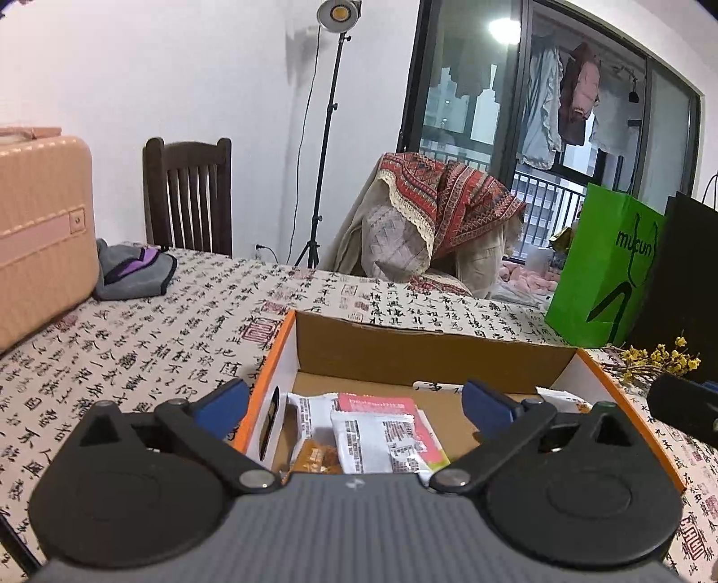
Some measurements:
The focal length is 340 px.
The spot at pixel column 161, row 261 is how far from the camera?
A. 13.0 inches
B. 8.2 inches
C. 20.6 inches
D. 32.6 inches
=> C. 20.6 inches
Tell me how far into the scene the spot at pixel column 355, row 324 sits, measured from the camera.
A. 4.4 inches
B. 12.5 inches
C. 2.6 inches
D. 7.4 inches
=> B. 12.5 inches
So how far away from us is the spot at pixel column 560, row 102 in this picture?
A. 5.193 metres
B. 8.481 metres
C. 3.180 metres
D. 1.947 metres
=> D. 1.947 metres
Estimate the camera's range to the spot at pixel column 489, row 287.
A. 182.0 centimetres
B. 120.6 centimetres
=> B. 120.6 centimetres
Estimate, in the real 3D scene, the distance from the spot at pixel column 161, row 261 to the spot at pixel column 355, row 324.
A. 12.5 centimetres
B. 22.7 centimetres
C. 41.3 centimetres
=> C. 41.3 centimetres
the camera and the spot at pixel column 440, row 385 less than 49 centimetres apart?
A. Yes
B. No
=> A. Yes
